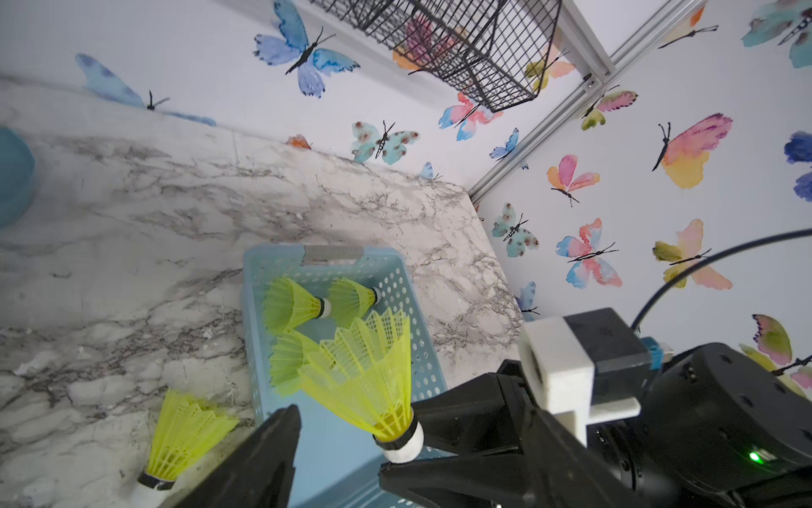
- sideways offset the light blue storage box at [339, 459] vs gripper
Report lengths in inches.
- 3.2 inches to the left.
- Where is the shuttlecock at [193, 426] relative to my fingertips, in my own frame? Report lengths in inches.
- 7.2 inches to the left, 5.4 inches down, 3.6 inches forward.
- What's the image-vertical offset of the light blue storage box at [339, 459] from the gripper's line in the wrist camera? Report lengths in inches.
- 10.1 inches down.
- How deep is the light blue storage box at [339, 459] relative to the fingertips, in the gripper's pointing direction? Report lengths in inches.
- 5.3 inches.
